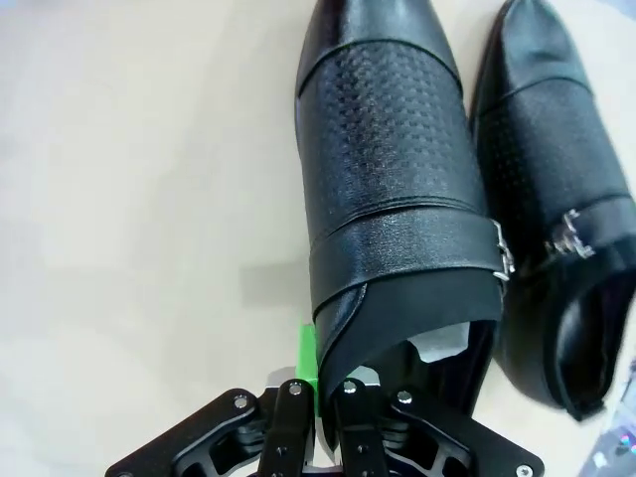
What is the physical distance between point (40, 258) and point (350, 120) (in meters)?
0.231

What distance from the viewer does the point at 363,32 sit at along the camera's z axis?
12.7 cm

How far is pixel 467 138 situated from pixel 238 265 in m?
0.149

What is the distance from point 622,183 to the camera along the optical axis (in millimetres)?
145

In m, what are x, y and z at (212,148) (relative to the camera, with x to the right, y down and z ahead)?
(-0.061, -0.056, 0.196)

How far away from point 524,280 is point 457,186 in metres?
0.105

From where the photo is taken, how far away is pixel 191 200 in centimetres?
20.3

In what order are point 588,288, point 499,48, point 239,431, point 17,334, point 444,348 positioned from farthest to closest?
point 17,334
point 499,48
point 588,288
point 444,348
point 239,431

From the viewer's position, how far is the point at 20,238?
19.7 centimetres

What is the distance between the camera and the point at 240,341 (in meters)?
0.229

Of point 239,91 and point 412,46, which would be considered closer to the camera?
point 412,46

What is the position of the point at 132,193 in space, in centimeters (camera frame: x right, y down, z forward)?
(-11.3, -3.2, 19.9)

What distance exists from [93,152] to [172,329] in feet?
0.415

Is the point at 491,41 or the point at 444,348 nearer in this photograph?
the point at 444,348

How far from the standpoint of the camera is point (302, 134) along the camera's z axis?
0.145 meters

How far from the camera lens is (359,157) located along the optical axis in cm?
11.8

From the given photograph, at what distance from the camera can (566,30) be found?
0.515ft
